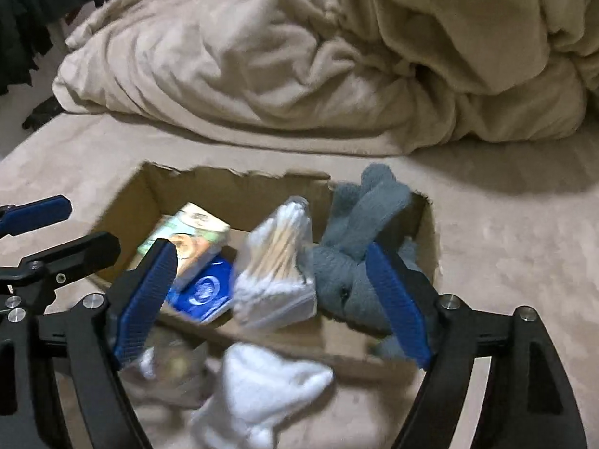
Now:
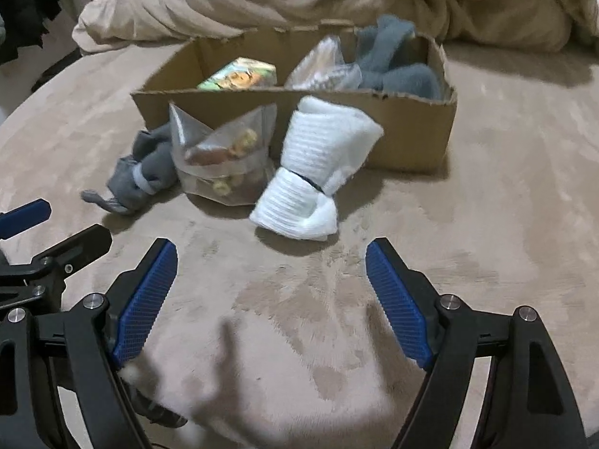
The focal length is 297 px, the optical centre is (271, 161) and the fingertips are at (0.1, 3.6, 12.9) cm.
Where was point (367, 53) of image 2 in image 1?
[344, 216]
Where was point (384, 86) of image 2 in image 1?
[354, 287]
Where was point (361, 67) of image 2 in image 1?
[332, 243]
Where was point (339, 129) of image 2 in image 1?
[271, 397]
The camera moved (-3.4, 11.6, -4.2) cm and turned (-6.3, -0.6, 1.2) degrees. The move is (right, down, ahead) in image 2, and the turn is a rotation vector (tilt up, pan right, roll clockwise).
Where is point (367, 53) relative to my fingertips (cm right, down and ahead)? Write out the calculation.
Same point in image 1: (344, 216)
Lens distortion: too large to triangulate
Depth by eye ≈ 25.0 cm
Right of the camera ≈ 8.8 cm
Down from the camera ≈ -9.9 cm
From the fingertips = (right, down, depth) - fingertips = (8.8, -9.9, 25.0) - (0.1, 3.6, 12.9) = (8.7, -13.5, 12.1) cm
Between the fingers? no
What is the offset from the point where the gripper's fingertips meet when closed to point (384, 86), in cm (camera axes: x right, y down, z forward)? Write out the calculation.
Same point in image 1: (354, 287)
Lens distortion: too large to triangulate
Depth by eye ≈ 21.3 cm
Right of the camera ≈ 8.8 cm
Down from the camera ≈ -5.7 cm
From the fingertips = (right, down, depth) - fingertips = (8.8, -5.7, 21.3) - (0.1, 3.6, 12.9) = (8.7, -9.3, 8.4) cm
Between the fingers? no
